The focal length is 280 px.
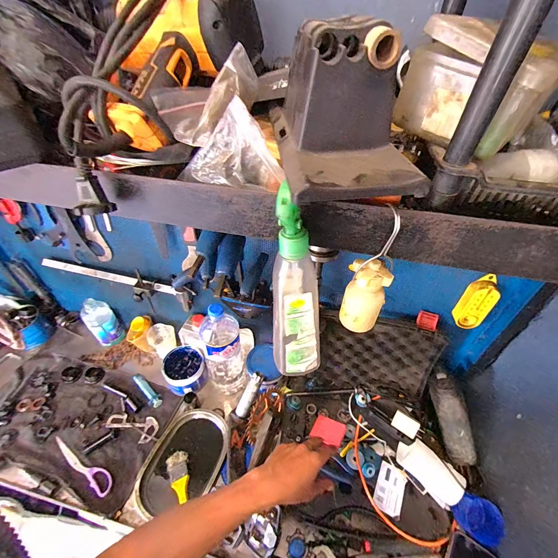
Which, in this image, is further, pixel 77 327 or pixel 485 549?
pixel 77 327

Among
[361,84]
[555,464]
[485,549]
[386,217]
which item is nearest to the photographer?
[361,84]

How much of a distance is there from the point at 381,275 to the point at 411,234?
0.047 meters

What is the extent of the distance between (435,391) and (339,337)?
0.214 m

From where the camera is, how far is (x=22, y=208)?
633mm

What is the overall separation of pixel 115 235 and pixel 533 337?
86.6cm

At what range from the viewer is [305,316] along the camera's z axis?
0.294 meters

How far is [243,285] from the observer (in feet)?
1.549

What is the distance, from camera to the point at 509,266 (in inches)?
9.39

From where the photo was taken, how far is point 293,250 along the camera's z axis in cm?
25.7

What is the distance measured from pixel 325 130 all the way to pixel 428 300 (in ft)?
1.581

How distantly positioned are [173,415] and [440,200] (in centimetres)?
74.4

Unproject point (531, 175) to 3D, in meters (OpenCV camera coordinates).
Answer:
(0.211, -0.086, 0.237)

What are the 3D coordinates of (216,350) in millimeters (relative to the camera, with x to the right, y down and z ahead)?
(-134, 152, 605)

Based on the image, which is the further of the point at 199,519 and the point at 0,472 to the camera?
the point at 0,472

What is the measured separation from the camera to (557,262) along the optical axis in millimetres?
229

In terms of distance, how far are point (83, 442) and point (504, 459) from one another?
0.877 meters

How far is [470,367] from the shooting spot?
0.648 m

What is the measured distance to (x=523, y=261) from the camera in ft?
0.766

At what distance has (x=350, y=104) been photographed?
0.703 feet

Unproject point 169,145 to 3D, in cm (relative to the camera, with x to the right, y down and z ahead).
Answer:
(-10.3, -12.6, 26.7)

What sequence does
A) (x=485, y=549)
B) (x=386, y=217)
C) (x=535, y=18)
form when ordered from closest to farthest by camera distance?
(x=535, y=18) → (x=386, y=217) → (x=485, y=549)

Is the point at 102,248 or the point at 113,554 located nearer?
the point at 113,554
